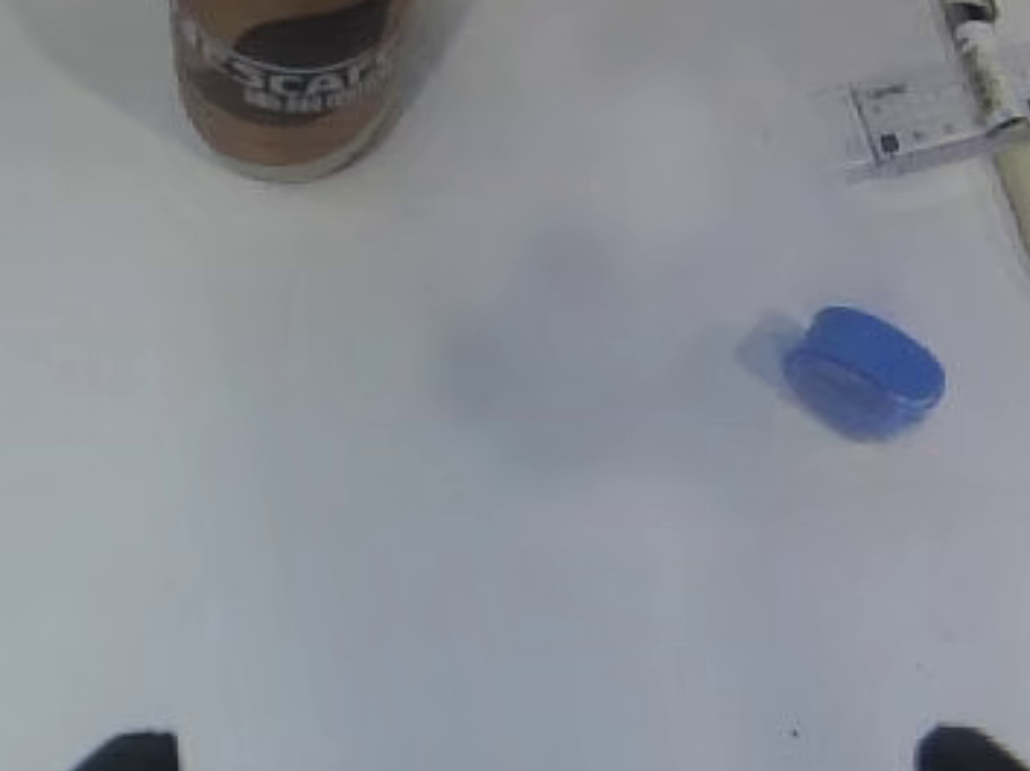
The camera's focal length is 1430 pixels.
How wide does the hand have to open to take the small blue pencil sharpener located at [859, 372]?
3.7 centimeters
How far off is the small blue pencil sharpener located at [859, 372] from whoever took this picture?
37.6 centimeters
